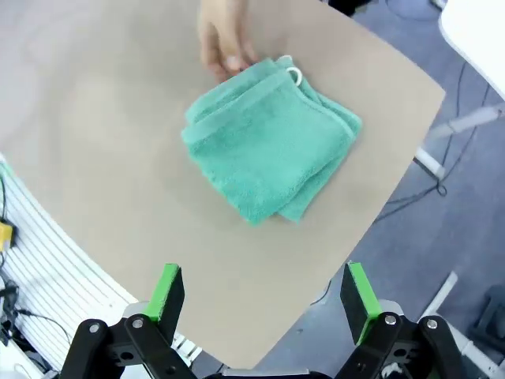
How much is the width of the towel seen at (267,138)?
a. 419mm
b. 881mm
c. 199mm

c. 199mm

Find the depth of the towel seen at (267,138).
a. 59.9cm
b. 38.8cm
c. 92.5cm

b. 38.8cm

